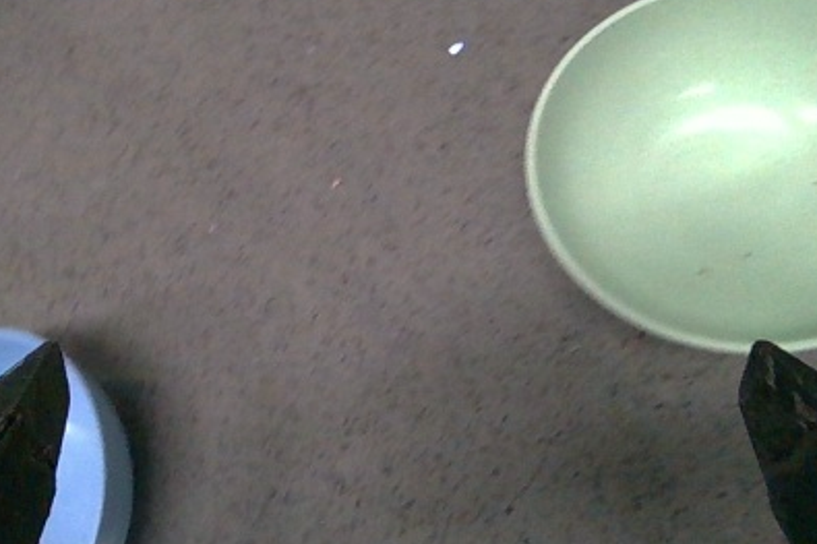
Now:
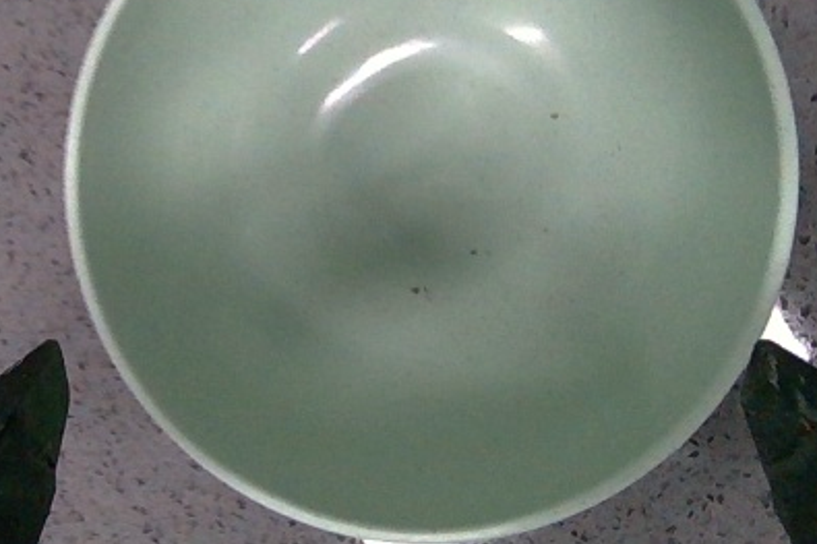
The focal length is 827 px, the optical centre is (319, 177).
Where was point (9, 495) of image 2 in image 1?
on the gripper
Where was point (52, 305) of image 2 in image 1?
[444, 238]
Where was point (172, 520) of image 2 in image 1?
[496, 388]
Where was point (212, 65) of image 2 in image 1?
[608, 101]
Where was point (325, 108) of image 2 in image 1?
[661, 151]
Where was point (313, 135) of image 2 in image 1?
[650, 165]
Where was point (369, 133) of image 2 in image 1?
[687, 172]
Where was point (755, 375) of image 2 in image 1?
on the gripper
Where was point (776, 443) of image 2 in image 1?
on the gripper
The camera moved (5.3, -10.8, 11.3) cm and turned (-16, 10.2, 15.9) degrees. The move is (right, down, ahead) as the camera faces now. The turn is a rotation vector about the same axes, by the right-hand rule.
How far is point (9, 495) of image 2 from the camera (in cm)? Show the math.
Same point in image 1: it moves with the camera, so can't triangulate
Depth: about 8.5 cm
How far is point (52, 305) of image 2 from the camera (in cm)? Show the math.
Same point in image 1: (444, 238)
Lens distortion: small
With the camera's turn undone = (444, 238) rotated by (16, -10.2, -15.9) degrees = (277, -9)
Shift in y = -9 - 305 = -314 px
Pixels from centre = -9 - 177 = -186 px
Depth = (focal length * move down - pixels from centre * move ahead) / shift = (827 * (-10.8) - (-186) * 11.3) / (-314) = (-8931.6 - (-2101.8)) / (-314) = -6829.8 / (-314) = 21.8 cm
